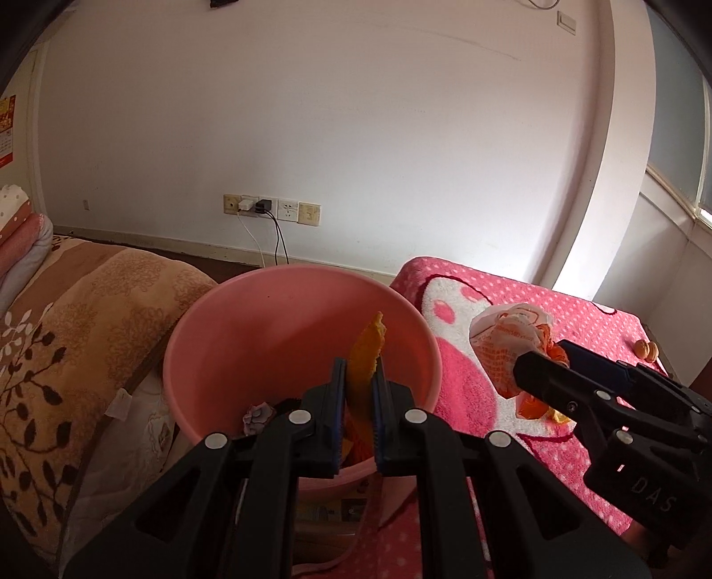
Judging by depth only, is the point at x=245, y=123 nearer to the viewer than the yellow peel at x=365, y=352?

no

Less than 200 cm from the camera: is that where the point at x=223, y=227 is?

yes

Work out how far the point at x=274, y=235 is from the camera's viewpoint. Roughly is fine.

109 cm

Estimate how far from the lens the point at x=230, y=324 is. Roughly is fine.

26 cm

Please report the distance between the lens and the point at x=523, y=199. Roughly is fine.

85 cm

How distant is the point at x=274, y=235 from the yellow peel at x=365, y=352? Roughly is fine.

107 cm

